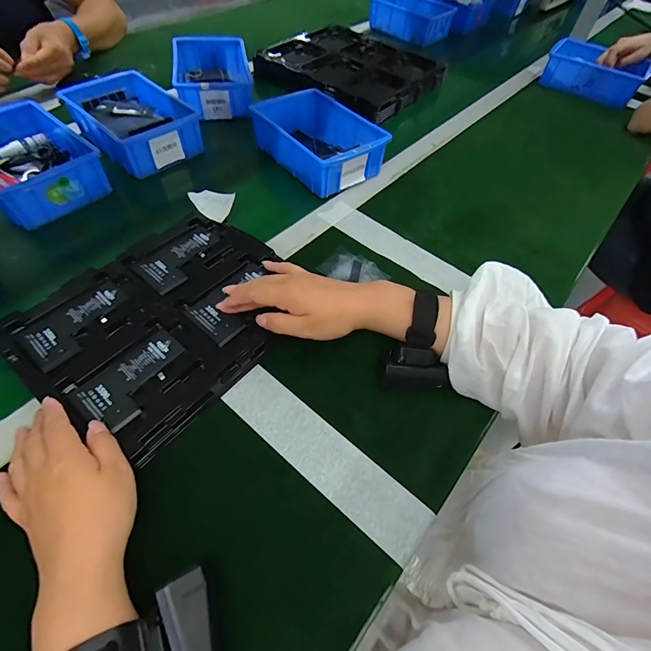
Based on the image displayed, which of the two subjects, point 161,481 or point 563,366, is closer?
point 161,481

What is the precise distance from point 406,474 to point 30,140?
27.85 inches

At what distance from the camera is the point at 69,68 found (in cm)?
67.2

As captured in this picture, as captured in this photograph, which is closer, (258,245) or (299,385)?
(299,385)

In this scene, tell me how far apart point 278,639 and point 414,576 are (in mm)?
130

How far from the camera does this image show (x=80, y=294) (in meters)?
0.39

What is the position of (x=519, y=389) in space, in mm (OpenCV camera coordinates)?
(173, 57, 319)

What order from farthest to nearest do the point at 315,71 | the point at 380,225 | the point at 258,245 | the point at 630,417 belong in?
the point at 315,71
the point at 380,225
the point at 258,245
the point at 630,417

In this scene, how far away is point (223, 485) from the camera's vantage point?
29.8 cm

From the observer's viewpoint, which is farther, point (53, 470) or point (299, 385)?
point (299, 385)

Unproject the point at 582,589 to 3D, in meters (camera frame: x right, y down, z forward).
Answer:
(0.138, 0.141, 0.192)

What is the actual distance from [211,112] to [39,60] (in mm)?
312

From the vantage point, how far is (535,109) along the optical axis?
2.537 ft

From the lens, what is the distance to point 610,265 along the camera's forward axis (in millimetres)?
951

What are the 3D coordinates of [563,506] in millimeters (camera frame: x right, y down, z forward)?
(145, 111, 218)

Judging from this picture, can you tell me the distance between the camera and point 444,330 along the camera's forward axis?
0.35 m

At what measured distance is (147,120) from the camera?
57.9cm

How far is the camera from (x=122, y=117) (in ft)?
1.89

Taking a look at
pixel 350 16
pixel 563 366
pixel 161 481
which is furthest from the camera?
pixel 350 16

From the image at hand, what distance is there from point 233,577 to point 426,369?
9.14 inches

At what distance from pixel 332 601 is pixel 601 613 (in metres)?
0.17

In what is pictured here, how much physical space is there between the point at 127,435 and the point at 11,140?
1.773 feet

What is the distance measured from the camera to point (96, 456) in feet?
0.90
